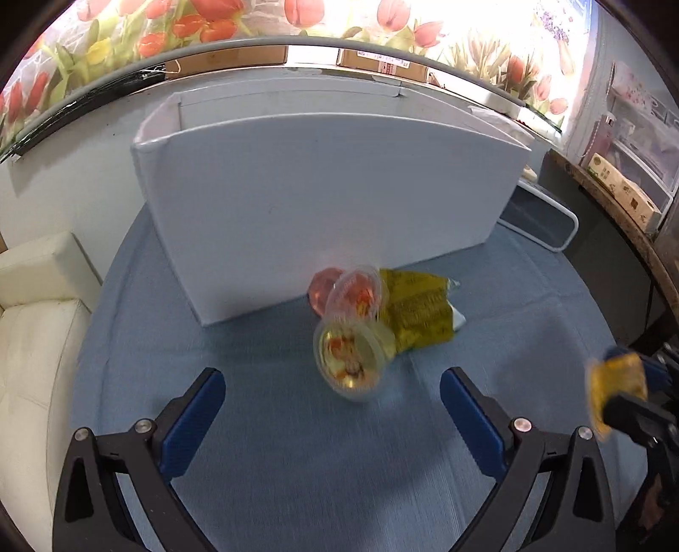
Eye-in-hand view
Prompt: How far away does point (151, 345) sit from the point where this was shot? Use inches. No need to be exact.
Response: approx. 5 in

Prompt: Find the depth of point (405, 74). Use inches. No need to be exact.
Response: approx. 18 in

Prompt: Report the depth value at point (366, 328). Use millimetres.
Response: approx. 126 mm

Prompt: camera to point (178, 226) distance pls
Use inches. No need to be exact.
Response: approx. 4 in

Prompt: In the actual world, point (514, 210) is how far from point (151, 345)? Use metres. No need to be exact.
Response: approx. 0.40 m

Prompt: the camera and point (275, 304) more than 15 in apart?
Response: no

